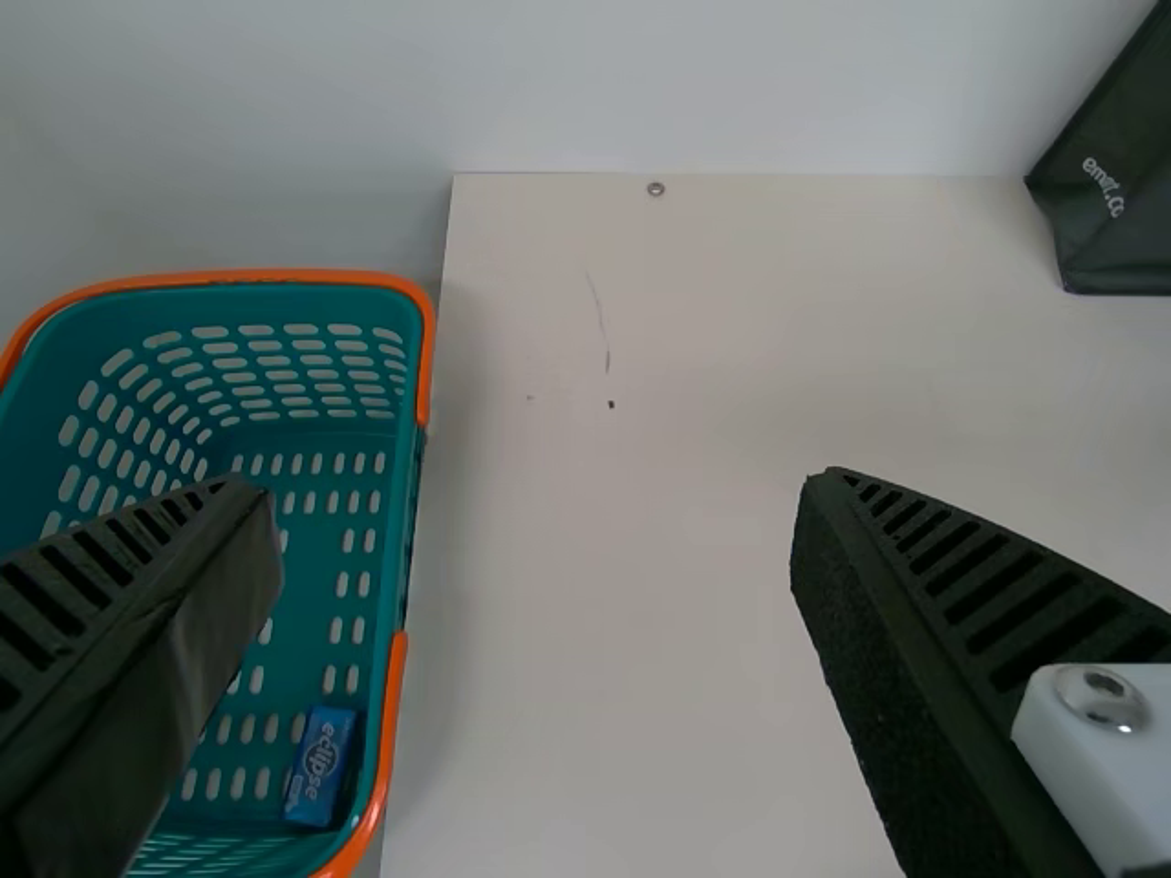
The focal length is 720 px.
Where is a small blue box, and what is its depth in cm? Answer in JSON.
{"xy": [319, 769], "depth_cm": 50.0}
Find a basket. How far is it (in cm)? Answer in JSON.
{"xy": [149, 385], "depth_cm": 54.5}
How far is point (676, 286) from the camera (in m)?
0.550
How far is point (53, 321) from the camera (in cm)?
46.7
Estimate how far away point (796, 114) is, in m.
0.556
